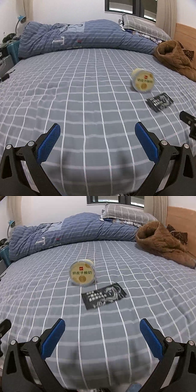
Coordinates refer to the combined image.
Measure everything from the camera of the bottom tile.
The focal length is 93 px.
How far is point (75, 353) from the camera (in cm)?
14.7
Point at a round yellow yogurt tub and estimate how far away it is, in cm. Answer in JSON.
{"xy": [83, 275], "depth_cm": 27.2}
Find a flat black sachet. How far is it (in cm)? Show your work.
Location: (103, 297)
Edge pixels: (83, 302), (123, 290)
Size in the image = √((123 - 83)² + (302 - 290)²) = 42 px
Actual size ≈ 12.2 cm
Depth = focal length · actual size / size in the image = 93 · 12.2 / 42 = 27.0 cm
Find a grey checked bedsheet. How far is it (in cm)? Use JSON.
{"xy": [154, 289], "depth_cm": 27.8}
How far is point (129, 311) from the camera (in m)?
0.223
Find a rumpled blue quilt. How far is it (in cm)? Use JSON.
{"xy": [71, 232], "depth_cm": 65.3}
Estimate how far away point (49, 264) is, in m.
0.456
